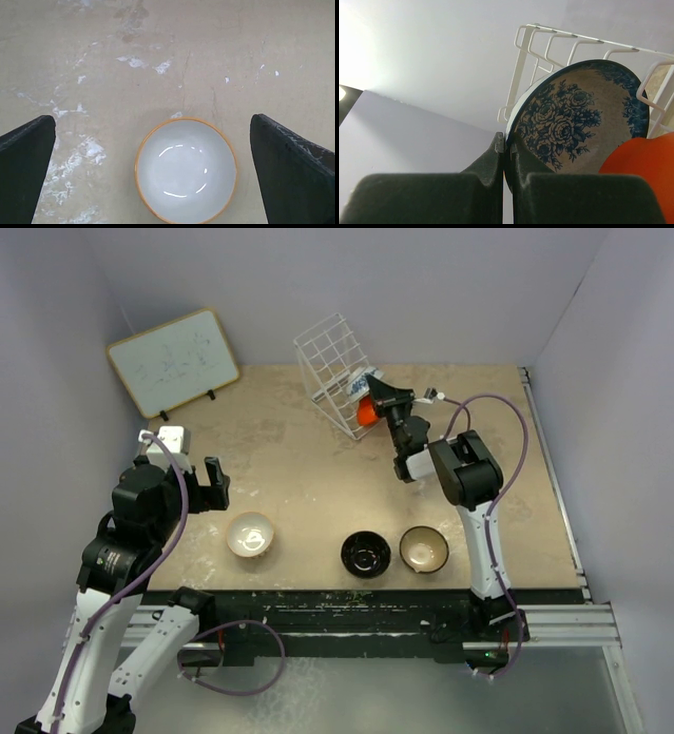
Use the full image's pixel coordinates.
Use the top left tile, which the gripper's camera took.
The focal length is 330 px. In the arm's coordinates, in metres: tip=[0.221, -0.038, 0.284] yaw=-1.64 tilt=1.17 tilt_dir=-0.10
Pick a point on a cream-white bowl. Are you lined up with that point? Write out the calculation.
Cream-white bowl: pixel (187, 172)
Spot straight below the gripper: (144, 158)
Gap right in the image ≈ 0.051 m
Gap up in the image ≈ -0.014 m
Image right, in the arm's axes = (cos(yaw), sin(yaw)) = (cos(-1.64), sin(-1.64)) = (-0.069, -0.998)
Image up, in the arm's axes = (-sin(yaw), cos(yaw)) = (0.998, -0.069)
Move = gap right · image right + gap up · image up = 0.051 · (-0.069, -0.998) + (-0.014) · (0.998, -0.069) = (-0.017, -0.050) m
Goal = tip + move = (0.221, -0.038) + (-0.017, -0.050) = (0.204, -0.088) m
Distance to move = √((-0.017)² + (-0.050)²) = 0.053 m
Lined up (within 0.02 m)? 0.053 ≥ 0.02, so no
